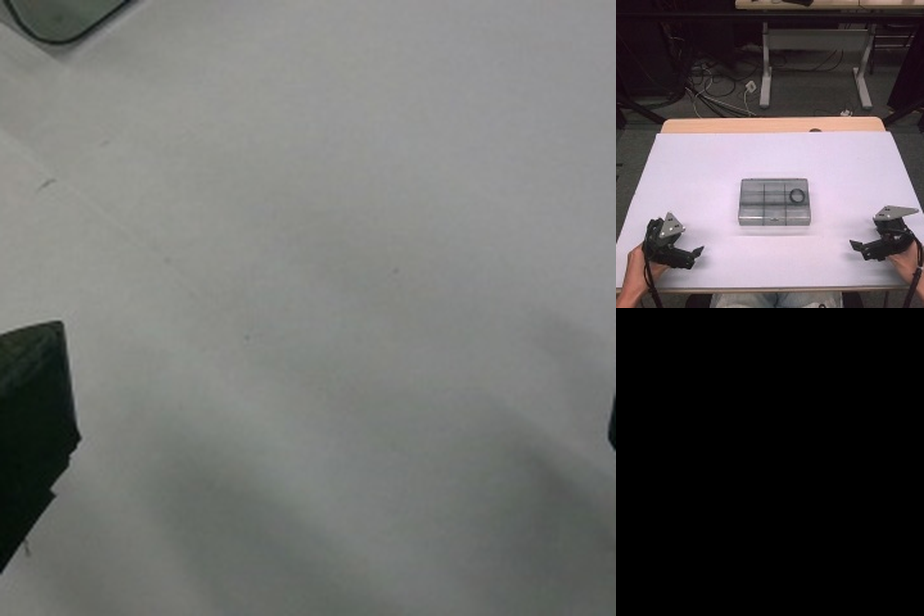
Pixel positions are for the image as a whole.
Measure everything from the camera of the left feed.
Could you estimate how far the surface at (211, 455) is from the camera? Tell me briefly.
The surface at (211, 455) sits about 11.4 cm away.

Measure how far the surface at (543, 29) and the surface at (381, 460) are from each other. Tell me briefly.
About 13.3 cm apart.

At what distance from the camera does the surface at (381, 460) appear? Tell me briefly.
Roughly 11.3 cm.

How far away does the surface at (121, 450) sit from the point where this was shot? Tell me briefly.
Depth: 11.5 cm.

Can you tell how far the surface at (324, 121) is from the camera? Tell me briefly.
Looks like 15.0 cm.

